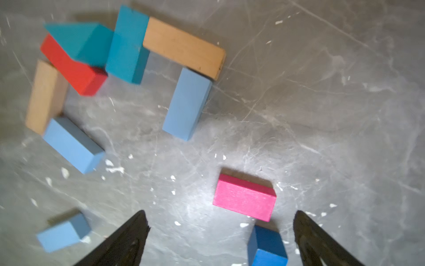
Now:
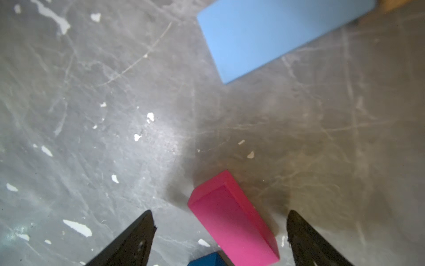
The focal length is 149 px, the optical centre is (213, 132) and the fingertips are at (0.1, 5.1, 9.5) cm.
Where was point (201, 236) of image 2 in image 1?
[240, 221]
